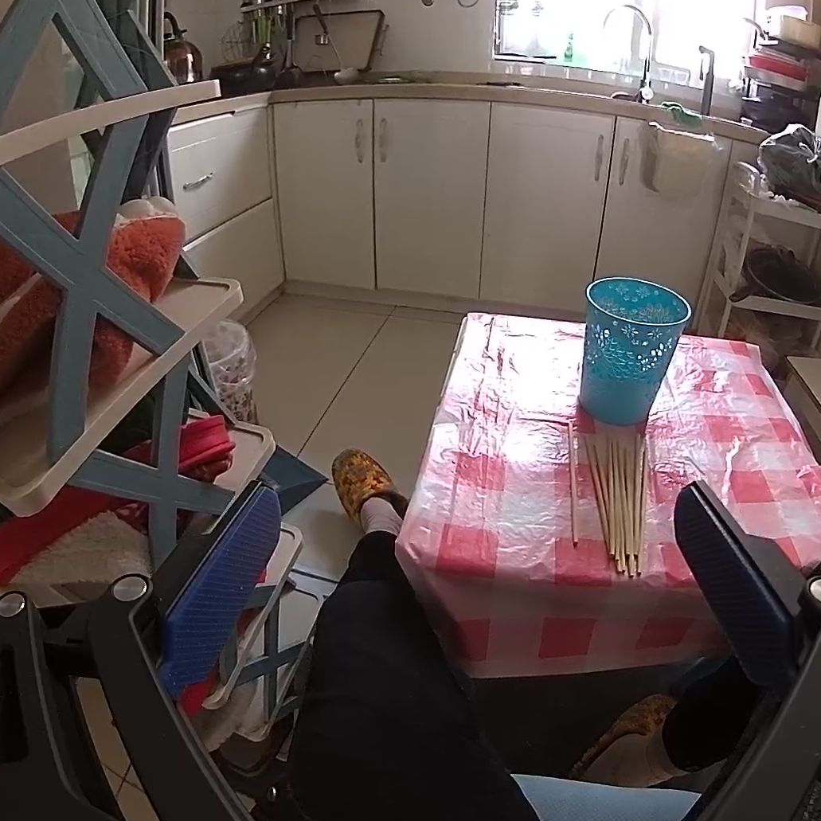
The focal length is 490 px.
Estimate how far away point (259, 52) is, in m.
1.355
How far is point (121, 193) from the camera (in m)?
0.219
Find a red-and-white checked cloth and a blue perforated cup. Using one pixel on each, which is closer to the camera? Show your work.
Red-and-white checked cloth: pixel (524, 601), depth ≈ 42.8 cm
Blue perforated cup: pixel (635, 324), depth ≈ 53.6 cm
Depths: 42.8 < 53.6
Closer to the camera: red-and-white checked cloth
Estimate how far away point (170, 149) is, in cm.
100.9
